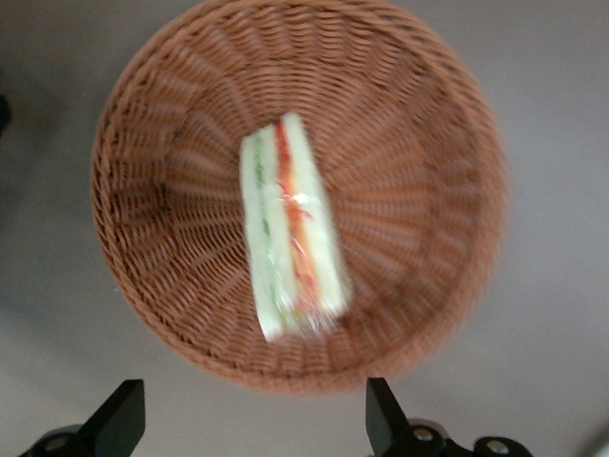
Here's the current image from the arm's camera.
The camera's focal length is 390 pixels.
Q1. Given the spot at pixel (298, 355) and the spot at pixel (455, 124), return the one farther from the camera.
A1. the spot at pixel (298, 355)

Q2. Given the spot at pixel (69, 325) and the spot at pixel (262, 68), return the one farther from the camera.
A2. the spot at pixel (69, 325)

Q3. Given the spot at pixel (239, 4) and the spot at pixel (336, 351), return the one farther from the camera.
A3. the spot at pixel (336, 351)

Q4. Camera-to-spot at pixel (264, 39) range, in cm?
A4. about 26.8 centimeters

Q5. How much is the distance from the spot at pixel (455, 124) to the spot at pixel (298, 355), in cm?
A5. about 21.4 centimeters

